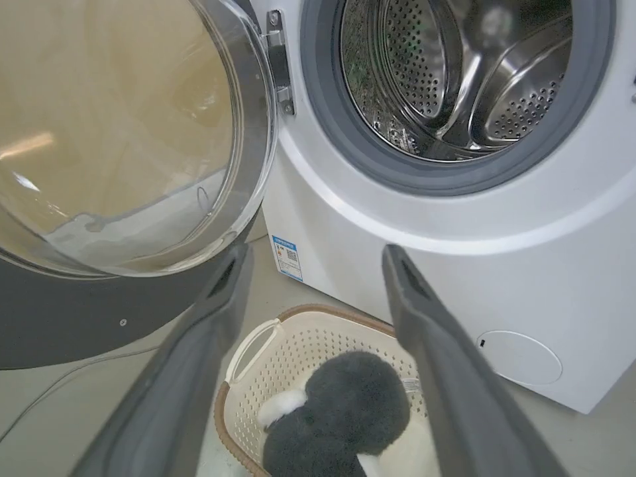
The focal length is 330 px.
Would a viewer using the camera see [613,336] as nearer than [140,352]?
Yes

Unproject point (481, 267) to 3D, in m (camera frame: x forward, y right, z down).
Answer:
(0.433, 0.216, 0.039)

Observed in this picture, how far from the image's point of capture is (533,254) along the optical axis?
1.249 ft

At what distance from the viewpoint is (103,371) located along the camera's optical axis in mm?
638

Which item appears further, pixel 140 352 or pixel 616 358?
pixel 140 352

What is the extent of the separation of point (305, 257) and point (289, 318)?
0.181m

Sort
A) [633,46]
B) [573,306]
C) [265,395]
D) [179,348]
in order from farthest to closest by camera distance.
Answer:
[265,395]
[573,306]
[633,46]
[179,348]

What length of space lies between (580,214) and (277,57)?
0.419 m

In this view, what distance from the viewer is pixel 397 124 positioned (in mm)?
755

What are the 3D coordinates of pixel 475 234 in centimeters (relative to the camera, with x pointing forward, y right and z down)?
(42.8, 20.6, -0.5)

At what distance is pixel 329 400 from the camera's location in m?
0.425

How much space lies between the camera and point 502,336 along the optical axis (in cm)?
47.5

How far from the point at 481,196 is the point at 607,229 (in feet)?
0.413

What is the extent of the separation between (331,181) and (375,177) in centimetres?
7.9

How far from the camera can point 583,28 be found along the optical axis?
0.266m

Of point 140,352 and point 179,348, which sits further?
point 140,352

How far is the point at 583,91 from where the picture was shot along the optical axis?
287 millimetres

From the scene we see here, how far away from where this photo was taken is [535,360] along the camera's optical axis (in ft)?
1.520

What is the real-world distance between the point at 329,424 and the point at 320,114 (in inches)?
16.62

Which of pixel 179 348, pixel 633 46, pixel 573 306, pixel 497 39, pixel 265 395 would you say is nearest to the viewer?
pixel 179 348

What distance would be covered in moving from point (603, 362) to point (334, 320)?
35.2 cm

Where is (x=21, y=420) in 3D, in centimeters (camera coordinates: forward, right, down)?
(56.6, -54.5, 33.5)

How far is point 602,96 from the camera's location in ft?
0.930
